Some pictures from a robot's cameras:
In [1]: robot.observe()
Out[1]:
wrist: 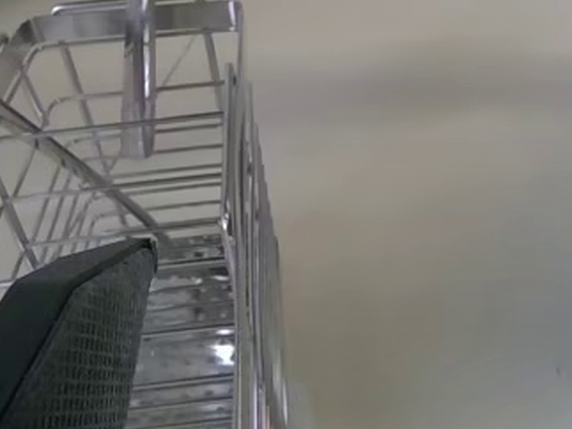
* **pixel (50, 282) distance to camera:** 79 mm
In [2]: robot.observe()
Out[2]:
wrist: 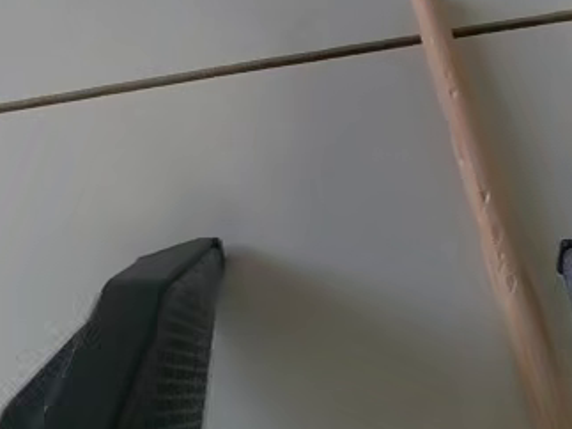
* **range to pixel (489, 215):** 108 mm
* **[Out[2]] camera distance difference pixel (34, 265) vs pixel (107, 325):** 35 mm
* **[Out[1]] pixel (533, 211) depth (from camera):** 360 mm
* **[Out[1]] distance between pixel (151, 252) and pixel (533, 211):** 295 mm
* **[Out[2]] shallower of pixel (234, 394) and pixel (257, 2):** pixel (234, 394)
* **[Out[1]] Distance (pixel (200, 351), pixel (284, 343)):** 36 mm
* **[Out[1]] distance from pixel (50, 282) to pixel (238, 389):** 56 mm
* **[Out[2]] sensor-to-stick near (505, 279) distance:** 105 mm
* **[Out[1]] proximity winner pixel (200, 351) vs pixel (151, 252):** pixel (151, 252)
